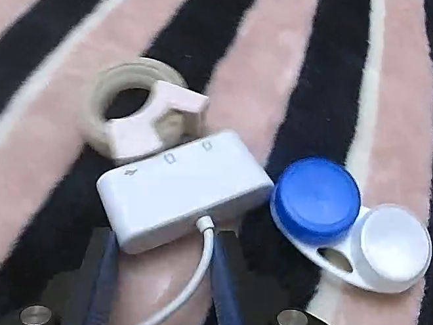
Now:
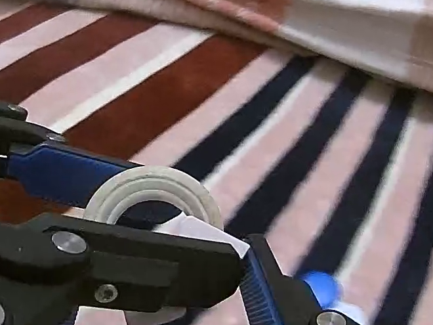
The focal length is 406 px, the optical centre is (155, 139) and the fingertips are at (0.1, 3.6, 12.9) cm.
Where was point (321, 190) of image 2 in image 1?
[280, 17]
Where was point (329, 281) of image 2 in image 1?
[337, 170]
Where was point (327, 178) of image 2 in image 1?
[284, 3]
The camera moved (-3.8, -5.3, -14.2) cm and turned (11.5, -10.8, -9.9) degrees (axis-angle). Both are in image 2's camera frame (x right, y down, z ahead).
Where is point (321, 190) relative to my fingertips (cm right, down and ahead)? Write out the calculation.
In image 1: (280, 17)
Lens distortion: too large to triangulate
Estimated depth: about 33.0 cm
Right of the camera: about 14.5 cm
Down from the camera: about 4.4 cm
Offset = (right, down, depth) - fingertips = (14.5, 4.4, 33.0) - (0.1, 3.6, 12.9) = (14.4, 0.8, 20.1) cm
Would closing now pinch that exact spot? no
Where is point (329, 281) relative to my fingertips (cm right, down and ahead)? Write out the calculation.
In image 1: (337, 170)
Lens distortion: too large to triangulate
Estimated depth: about 24.6 cm
Right of the camera: about 11.9 cm
Down from the camera: about 9.7 cm
Offset = (right, down, depth) - fingertips = (11.9, 9.7, 24.6) - (0.1, 3.6, 12.9) = (11.8, 6.1, 11.7) cm
Would closing now pinch that exact spot? no
